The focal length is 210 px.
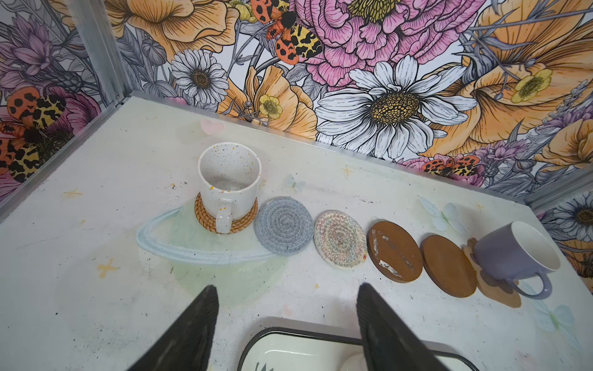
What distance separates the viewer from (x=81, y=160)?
1.170ft

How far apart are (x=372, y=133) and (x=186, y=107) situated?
0.474 m

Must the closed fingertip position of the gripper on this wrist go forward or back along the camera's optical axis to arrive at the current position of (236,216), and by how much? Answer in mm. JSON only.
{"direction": "forward", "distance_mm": 233}

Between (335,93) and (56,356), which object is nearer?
(56,356)

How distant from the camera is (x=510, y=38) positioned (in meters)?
0.369

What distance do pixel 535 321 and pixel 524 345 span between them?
0.067 m

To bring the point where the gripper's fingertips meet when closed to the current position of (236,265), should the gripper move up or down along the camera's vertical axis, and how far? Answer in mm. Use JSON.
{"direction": "down", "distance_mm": 73}

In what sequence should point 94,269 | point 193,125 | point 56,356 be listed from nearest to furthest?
point 56,356
point 94,269
point 193,125

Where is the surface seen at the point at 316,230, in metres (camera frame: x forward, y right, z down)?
(0.380, 0.049, 0.089)

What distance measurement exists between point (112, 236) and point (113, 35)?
396mm

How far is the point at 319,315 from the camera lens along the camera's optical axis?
1.009 feet

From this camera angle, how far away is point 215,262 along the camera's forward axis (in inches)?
12.41

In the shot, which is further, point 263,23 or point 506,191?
point 506,191

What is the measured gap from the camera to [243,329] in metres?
0.276

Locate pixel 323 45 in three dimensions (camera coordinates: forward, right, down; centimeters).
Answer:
(40.7, 6.8, -24.4)

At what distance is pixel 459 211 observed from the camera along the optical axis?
52.2 centimetres

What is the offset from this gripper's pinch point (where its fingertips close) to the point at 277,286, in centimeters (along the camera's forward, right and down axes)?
(22.3, -1.7, 10.2)

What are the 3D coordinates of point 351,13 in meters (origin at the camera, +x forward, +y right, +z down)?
(0.367, 0.110, -0.273)

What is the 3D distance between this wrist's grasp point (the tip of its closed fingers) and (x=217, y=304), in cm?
3.3

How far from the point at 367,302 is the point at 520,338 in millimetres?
514

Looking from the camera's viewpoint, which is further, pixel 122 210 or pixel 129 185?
pixel 129 185

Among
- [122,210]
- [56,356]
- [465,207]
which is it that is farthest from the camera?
[465,207]

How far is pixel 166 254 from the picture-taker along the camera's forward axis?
305 mm

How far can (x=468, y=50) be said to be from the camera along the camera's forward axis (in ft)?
1.272

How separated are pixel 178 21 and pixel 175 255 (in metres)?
0.406

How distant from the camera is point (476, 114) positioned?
474 mm

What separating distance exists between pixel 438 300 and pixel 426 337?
0.069 meters
